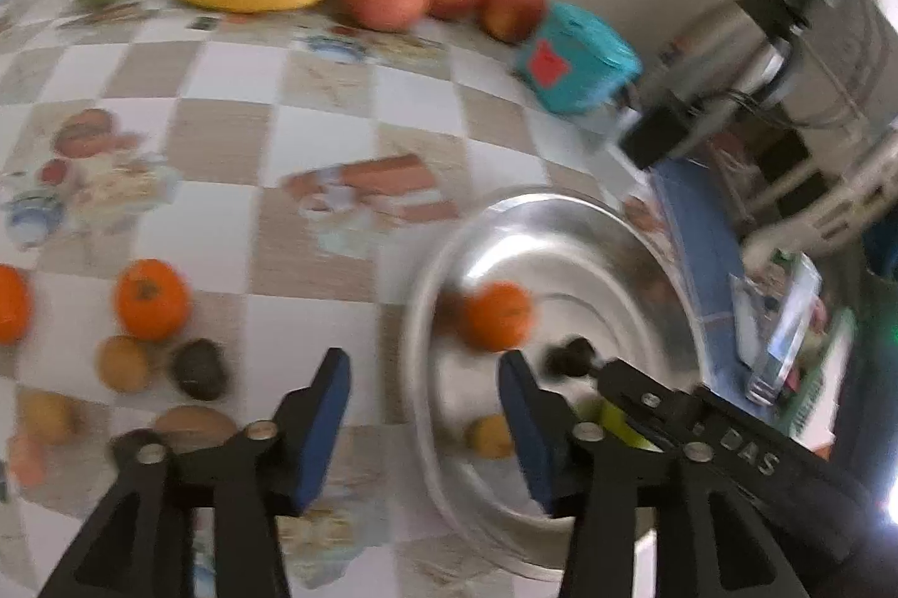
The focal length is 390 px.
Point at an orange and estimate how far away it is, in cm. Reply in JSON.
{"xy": [499, 314], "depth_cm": 18.4}
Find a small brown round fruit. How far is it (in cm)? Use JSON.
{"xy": [123, 362], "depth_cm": 12.1}
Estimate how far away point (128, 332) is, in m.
0.127
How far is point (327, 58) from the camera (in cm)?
25.0
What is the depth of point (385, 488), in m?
0.156
